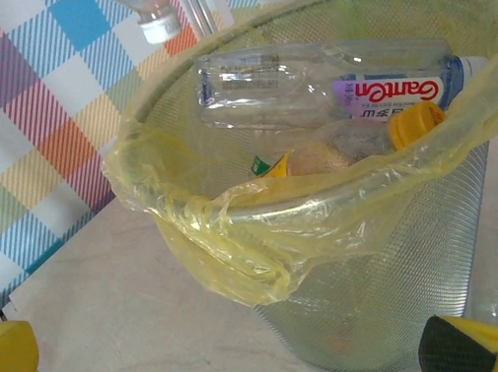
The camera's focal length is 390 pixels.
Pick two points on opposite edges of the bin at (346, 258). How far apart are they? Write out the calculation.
Real size: about 26.6 cm
Opposite edges: (134, 100), (481, 191)
Size in pixels = sqrt((481 - 134)^2 + (191 - 100)^2) = 359 px
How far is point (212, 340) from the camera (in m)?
0.469
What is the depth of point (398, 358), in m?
0.331
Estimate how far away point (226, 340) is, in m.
0.462
